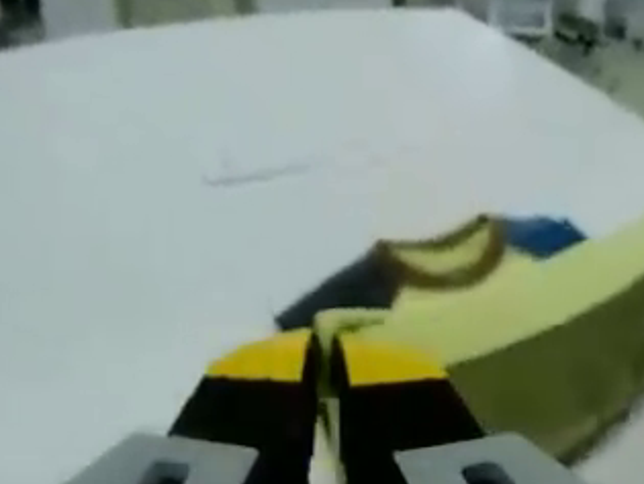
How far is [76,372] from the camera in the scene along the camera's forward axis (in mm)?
281

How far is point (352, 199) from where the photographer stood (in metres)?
0.443

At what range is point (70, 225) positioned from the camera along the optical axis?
0.389m

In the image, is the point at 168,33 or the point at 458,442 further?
the point at 168,33

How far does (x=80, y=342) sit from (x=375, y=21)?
901 mm

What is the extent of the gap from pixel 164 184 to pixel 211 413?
40.3 centimetres

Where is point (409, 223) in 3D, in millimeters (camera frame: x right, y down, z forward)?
(85, -17, 419)

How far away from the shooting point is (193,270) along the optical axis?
1.198 ft

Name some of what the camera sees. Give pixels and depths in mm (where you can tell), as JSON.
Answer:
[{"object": "garment", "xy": [567, 307]}, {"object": "table", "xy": [17, 242], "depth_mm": 363}]

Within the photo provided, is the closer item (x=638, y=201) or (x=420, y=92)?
(x=638, y=201)

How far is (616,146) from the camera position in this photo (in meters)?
0.545

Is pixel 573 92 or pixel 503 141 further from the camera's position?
pixel 573 92

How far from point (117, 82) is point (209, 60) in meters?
0.170

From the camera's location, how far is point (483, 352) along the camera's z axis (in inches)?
5.53

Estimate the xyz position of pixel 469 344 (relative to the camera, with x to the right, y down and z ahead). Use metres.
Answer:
(0.050, 0.037, 0.141)

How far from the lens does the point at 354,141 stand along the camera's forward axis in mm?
520

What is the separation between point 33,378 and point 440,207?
0.407 metres

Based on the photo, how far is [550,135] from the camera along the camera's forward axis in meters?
0.555
